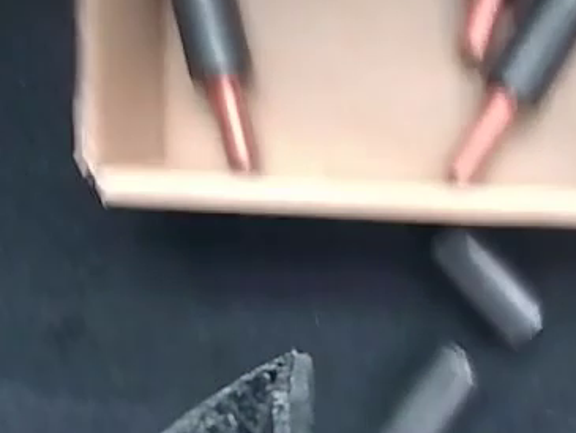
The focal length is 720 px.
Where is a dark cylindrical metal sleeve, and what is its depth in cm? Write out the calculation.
Pixel: (567, 0)
Edges: (525, 14), (574, 46)
Size in the image = sqrt((574 - 525)^2 + (46 - 14)^2) = 59 px
Physical size ≈ 1.5 cm
Depth = focal length * physical size / size in the image = 720 * 1.5 / 59 = 18.3 cm
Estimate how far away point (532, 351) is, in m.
0.216
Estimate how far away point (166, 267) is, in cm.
22.4
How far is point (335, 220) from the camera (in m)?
0.217
